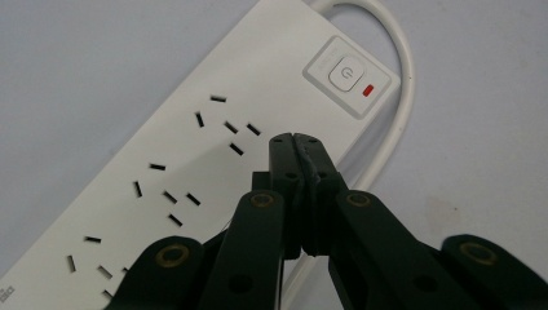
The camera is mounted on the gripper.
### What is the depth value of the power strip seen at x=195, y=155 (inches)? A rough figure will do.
The power strip seen at x=195, y=155 sits about 5 inches away.

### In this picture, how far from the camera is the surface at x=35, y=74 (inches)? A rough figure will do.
Close to 6 inches.

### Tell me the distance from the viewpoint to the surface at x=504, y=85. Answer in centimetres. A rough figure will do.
Around 17 centimetres.

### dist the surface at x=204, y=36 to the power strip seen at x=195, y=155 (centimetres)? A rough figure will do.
8 centimetres

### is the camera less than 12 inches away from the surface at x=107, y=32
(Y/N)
Y

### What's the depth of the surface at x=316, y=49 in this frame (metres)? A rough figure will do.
That's 0.14 metres.

